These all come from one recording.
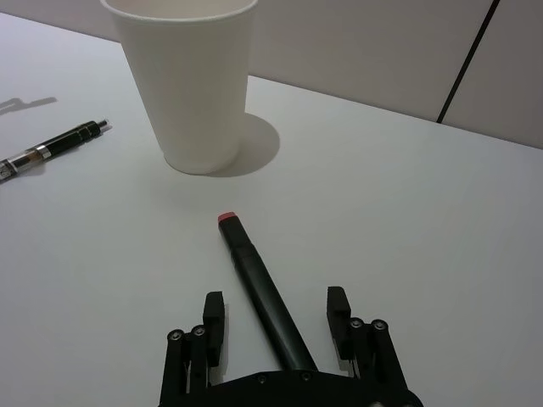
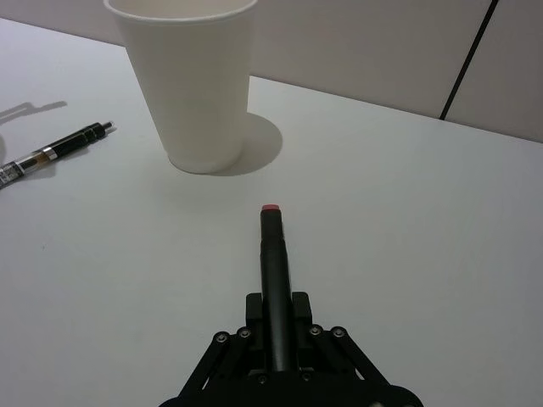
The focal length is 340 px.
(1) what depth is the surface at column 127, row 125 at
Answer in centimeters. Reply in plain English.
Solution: Around 31 centimetres.
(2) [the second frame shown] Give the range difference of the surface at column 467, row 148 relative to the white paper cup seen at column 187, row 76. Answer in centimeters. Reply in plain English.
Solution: Roughly 9 centimetres farther from the camera.
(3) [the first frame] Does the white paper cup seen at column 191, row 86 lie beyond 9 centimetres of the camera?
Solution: yes
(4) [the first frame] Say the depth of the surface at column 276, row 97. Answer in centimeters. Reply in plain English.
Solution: Depth: 35 centimetres.
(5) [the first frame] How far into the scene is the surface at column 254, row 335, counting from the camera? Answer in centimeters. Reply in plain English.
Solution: About 19 centimetres from the camera.
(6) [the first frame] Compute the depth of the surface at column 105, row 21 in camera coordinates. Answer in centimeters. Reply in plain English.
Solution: The camera is 41 centimetres from the surface at column 105, row 21.
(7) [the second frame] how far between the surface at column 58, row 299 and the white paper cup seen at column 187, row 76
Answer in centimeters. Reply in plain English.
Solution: Estimated: 15 centimetres.
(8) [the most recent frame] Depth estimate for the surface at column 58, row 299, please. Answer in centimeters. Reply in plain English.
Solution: Its depth is about 19 centimetres.
